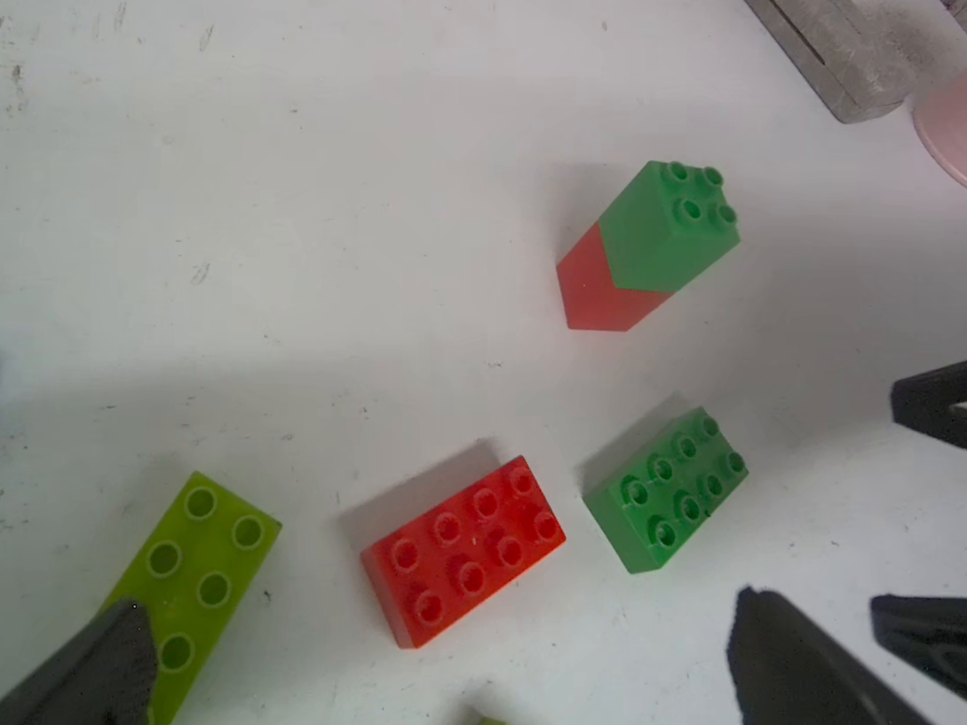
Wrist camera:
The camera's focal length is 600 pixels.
If I want to set a napkin beside the red brick at (479, 538) on the side facing the green toy brick at (669, 224), which side of the red brick at (479, 538) is that in the image, right or left?
right

Moving leftward in the image from the green toy brick at (669, 224), is the gripper heading away from or toward the lime green lego brick at (189, 575)?
toward

If a sideways scanning beam hits the lime green lego brick at (189, 575) after the red brick at (479, 538), is it travelling toward the right or left?
left

If the robot must leave behind whichever item appears nearer the bottom of the photo, which of the red brick at (479, 538) or the green toy brick at (669, 224) does it take?
the green toy brick

